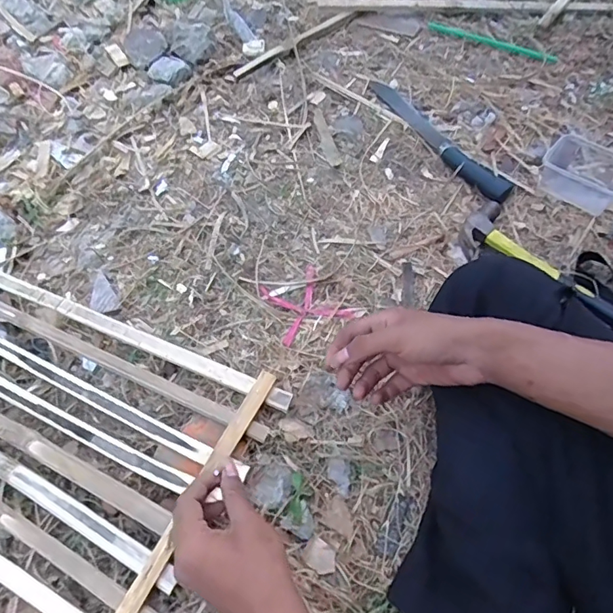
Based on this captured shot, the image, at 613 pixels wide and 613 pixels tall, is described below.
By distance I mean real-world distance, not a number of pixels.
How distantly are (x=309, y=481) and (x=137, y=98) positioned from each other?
0.65 metres

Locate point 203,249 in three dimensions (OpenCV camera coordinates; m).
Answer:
(-0.135, -0.075, 0.638)

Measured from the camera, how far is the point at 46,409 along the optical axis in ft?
1.74

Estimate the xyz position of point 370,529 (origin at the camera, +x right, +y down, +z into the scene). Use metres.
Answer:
(0.061, 0.214, 0.470)

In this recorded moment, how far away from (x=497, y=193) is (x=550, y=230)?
0.08 m

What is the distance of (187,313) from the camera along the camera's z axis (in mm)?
599

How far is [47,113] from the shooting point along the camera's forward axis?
0.78 meters

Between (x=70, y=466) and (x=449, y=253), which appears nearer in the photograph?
(x=70, y=466)

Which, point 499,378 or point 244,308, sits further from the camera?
point 244,308

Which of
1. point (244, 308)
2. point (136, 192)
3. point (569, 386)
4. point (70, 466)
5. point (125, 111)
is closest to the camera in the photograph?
point (569, 386)

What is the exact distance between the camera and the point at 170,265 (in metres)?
0.64

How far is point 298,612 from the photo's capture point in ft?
1.11

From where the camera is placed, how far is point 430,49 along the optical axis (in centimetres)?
79.9

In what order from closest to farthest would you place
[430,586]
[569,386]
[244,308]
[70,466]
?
1. [569,386]
2. [430,586]
3. [70,466]
4. [244,308]

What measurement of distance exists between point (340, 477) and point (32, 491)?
30.4cm

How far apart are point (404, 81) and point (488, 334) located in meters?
0.53

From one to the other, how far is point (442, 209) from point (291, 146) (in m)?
0.24

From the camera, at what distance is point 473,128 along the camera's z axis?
709 mm

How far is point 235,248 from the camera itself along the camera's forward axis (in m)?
0.63

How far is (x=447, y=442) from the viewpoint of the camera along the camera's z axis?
0.45m

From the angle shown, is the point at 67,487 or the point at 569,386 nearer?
the point at 569,386

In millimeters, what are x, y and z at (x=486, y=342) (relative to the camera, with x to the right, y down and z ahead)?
(145, 29, 394)

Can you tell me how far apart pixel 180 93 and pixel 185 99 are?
0.57 inches
